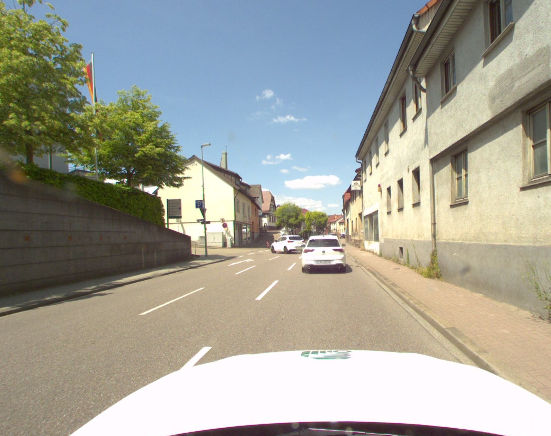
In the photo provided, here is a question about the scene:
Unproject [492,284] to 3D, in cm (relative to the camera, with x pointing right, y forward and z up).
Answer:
(409, 528, -123)

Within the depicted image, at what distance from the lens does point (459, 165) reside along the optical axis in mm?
6967

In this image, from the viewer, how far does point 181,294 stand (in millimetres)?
8308

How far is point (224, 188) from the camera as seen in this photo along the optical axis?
37.9 meters

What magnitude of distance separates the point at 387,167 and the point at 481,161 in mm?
8983

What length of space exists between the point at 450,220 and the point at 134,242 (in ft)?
45.6

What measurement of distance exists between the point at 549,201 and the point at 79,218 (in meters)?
13.9

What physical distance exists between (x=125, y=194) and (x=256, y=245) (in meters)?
26.6

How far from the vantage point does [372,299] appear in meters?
6.72

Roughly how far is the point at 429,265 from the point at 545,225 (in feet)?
15.1

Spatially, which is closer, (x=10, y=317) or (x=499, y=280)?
(x=499, y=280)

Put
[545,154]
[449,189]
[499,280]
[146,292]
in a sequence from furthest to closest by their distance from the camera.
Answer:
[146,292], [449,189], [499,280], [545,154]

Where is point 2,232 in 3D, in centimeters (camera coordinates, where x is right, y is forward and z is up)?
(-747, 996, -43)

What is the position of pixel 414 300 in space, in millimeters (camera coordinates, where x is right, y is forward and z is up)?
(2807, 5857, -1639)

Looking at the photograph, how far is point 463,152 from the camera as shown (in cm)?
681

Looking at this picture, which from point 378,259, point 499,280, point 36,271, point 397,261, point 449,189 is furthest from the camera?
point 378,259

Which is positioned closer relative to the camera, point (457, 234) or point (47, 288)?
point (457, 234)

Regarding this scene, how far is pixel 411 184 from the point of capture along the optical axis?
1077cm

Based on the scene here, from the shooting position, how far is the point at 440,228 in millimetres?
7799

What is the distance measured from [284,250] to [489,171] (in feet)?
64.6

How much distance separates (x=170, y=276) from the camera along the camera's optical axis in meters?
13.3

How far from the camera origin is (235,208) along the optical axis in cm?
3797

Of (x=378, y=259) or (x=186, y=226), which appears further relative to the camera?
(x=186, y=226)
